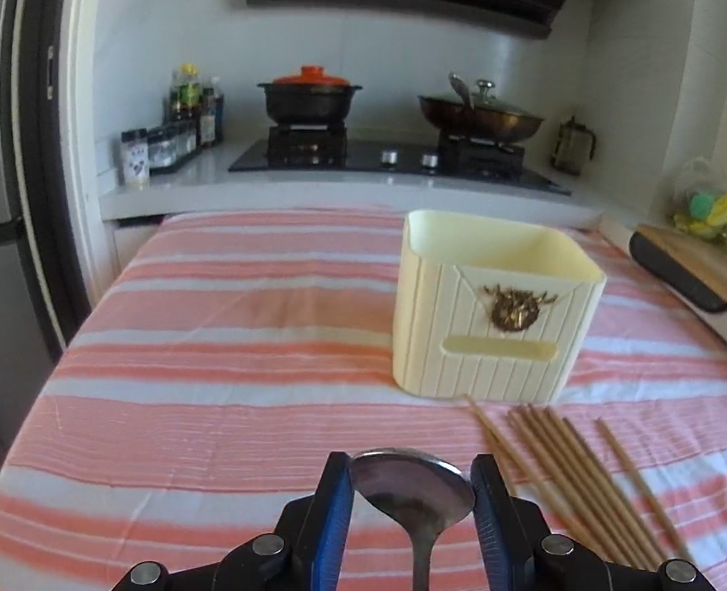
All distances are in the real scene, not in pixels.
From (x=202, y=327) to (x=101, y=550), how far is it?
24.9cm

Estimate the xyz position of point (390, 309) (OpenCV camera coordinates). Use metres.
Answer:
(0.029, 0.015, 0.457)

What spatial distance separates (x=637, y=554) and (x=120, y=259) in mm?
918

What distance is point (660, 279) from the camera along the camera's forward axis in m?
0.63

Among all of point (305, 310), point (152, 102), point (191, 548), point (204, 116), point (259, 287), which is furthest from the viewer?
point (204, 116)

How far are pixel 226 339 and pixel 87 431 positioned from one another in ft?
0.53

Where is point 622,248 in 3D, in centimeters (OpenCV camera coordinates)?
(50.9, -11.2, 72.0)

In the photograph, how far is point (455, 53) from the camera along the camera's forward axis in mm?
1124

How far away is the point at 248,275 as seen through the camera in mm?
512

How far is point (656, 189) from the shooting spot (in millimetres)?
856

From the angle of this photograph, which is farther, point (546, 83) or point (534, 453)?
point (546, 83)

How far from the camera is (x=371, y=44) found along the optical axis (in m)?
1.10

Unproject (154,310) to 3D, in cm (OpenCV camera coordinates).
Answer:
(-23.8, 1.0, 43.3)

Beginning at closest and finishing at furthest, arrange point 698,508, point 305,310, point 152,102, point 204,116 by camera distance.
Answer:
point 698,508
point 305,310
point 152,102
point 204,116

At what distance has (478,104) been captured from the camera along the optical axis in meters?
0.85

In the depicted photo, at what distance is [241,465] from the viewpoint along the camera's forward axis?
0.878 feet

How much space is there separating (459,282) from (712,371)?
40.6cm

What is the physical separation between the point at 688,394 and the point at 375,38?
1196 mm

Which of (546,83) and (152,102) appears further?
(546,83)

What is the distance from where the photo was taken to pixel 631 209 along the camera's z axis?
900 mm

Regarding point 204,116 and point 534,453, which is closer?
point 534,453

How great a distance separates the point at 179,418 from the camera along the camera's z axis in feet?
0.99

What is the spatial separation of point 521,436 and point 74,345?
0.45 meters
